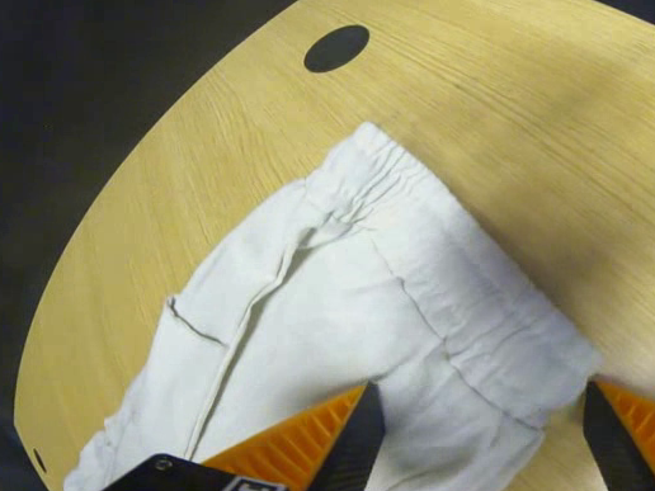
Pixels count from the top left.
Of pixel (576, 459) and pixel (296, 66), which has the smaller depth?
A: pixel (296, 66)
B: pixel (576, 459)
B: pixel (576, 459)
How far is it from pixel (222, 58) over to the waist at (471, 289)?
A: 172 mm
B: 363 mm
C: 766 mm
B: 363 mm
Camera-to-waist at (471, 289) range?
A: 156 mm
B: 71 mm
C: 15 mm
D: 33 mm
A: 156 mm
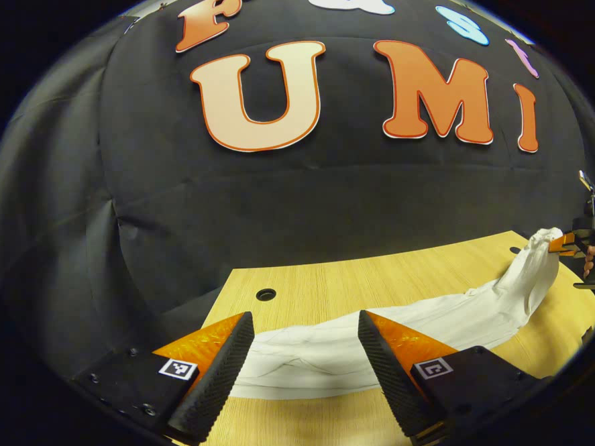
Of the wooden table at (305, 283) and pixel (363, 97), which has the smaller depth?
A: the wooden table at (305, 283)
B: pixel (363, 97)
B: pixel (363, 97)
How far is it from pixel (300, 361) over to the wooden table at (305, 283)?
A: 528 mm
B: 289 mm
B: 289 mm
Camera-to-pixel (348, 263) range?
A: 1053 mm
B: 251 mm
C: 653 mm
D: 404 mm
C: 653 mm
